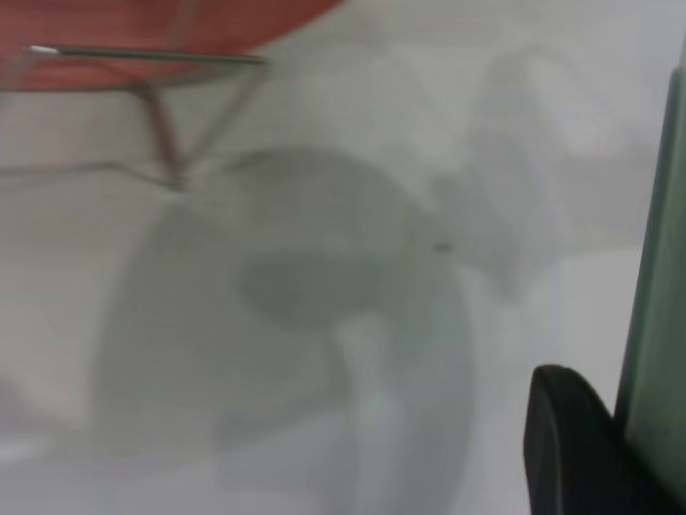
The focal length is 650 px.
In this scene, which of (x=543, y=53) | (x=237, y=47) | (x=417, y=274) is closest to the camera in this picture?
(x=237, y=47)

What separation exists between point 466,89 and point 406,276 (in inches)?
4.75

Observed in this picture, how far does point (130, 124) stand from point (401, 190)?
0.430 feet

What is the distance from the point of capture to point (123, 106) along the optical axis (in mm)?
252

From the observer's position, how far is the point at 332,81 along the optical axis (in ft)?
1.02

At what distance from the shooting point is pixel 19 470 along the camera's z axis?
209 millimetres

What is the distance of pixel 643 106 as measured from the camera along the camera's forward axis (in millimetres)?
462

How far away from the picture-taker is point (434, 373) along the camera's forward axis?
31.0 cm

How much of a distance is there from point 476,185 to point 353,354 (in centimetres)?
12.4

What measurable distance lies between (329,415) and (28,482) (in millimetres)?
114

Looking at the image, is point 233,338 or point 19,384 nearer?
point 19,384

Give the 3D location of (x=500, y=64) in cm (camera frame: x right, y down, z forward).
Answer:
(8.7, -11.7, 38.6)

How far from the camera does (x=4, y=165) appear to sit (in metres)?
0.22

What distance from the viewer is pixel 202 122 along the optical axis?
269 millimetres

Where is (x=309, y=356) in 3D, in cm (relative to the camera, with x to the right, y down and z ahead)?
(-1.7, 3.8, 27.5)

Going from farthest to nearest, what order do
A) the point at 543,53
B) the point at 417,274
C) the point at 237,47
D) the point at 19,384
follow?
the point at 543,53, the point at 417,274, the point at 237,47, the point at 19,384

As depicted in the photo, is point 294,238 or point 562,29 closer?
point 294,238

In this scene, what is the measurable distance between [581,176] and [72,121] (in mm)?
294

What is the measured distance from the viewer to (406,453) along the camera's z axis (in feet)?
0.96

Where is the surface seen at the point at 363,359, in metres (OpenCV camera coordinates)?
(0.006, 0.042, 0.290)

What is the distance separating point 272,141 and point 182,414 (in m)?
0.12

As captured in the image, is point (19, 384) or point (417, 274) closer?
point (19, 384)

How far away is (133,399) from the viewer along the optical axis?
9.15 inches
